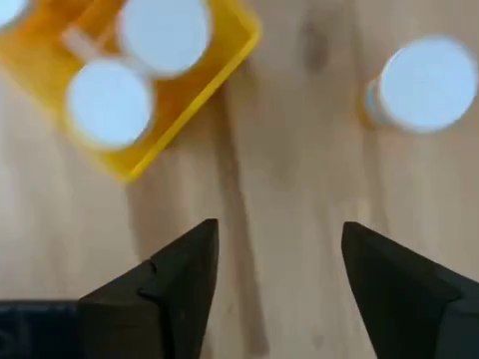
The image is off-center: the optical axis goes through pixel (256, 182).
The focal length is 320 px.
Question: Camera-frame coordinates of the bottle (x right, y down, z forward), in centimetres?
Answer: (8.4, -4.8, 15.9)

